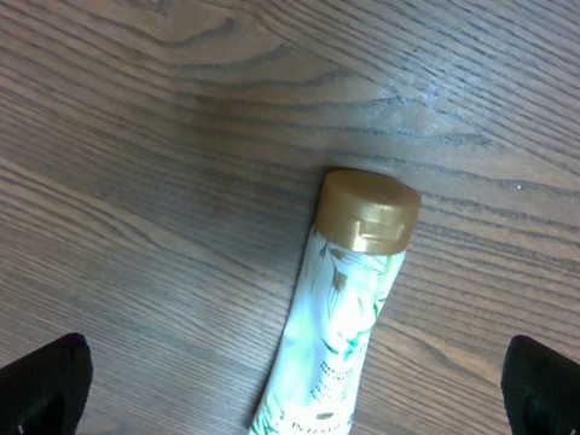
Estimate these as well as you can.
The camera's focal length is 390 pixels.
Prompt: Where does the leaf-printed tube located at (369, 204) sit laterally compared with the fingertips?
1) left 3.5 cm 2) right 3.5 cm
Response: 2) right 3.5 cm

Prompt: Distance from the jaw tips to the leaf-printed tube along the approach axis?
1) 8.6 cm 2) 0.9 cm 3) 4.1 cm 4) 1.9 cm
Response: 1) 8.6 cm

